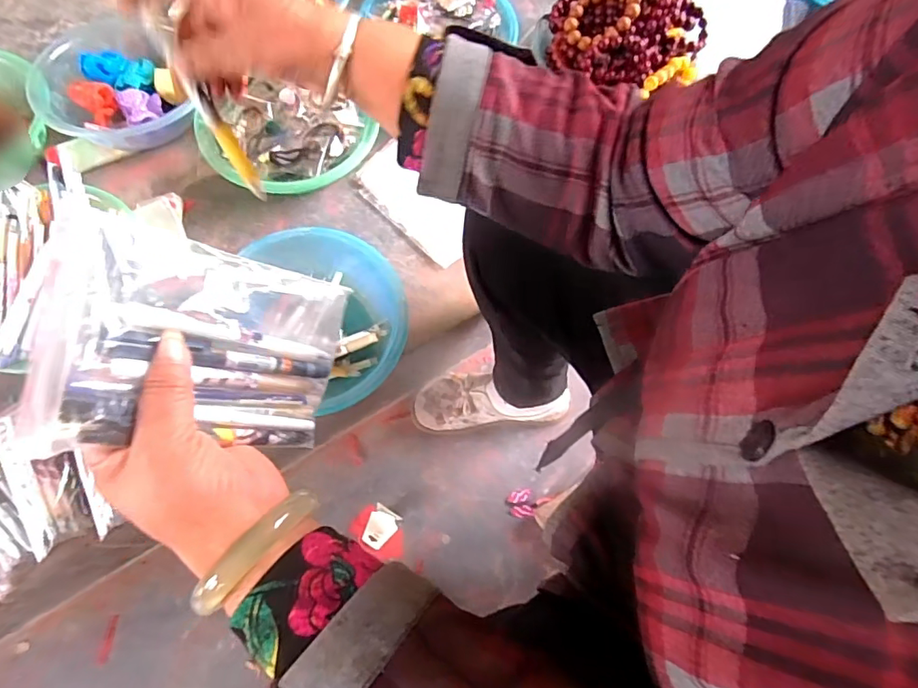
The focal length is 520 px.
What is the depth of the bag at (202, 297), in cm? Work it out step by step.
Edges: (33, 334), (341, 334)
Actual size: about 16.8 cm
Apparent size = 341 - 33 = 308 px
Distance from the camera = focal length * actual size / apparent size = 520 * 16.8 / 308 = 28.4 cm
